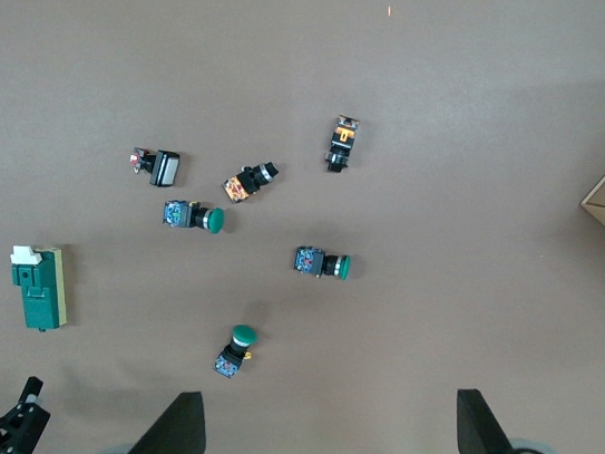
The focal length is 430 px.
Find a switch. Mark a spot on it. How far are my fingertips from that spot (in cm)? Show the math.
Where the fingertips would meet: pixel (330, 397), depth ≈ 16.4 cm
Switch: pixel (37, 288), depth ≈ 62.8 cm
Ahead = object depth − fingertip depth = 62.8 − 16.4 = 46.4 cm
Right of the fingertips ≈ -46.2 cm
Down from the fingertips ≈ 1.0 cm
Straight-line distance = √(ahead² + right² + down²) = √(46.4² + (-46.2)² + 1.0²) = 65.5 cm
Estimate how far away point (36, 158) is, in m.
0.63
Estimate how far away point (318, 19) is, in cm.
59.0
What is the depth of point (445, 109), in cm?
60.9
